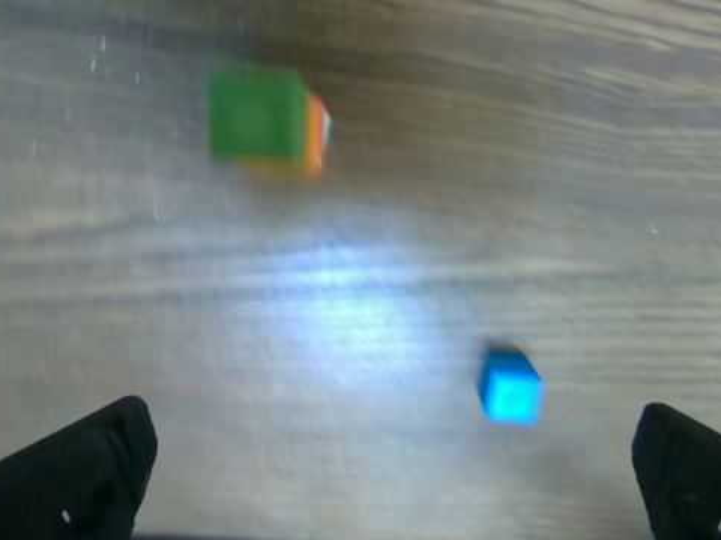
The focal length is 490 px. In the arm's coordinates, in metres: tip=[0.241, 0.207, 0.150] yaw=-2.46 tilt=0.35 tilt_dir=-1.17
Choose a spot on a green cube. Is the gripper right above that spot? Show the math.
Green cube: at (254, 114)
Spot straight below the gripper: (386, 247)
Error right in the image ≈ -0.035 m
Error up in the image ≈ 0.062 m
Image right, in the arm's axes = (cos(yaw), sin(yaw)) = (cos(-2.46), sin(-2.46)) = (-0.777, -0.630)
Image up, in the arm's axes = (-sin(yaw), cos(yaw)) = (0.630, -0.777)
Move = error right × image right + error up × image up = -0.035 × (-0.777, -0.630) + 0.062 × (0.630, -0.777) = (0.066, -0.026) m
Target = tip + move = (0.241, 0.207) + (0.066, -0.026) = (0.307, 0.181) m
Length of the move = √(0.066² + (-0.026)²) = 0.071 m
Lined up (within 0.02 m)? 0.071 ≥ 0.02, so no
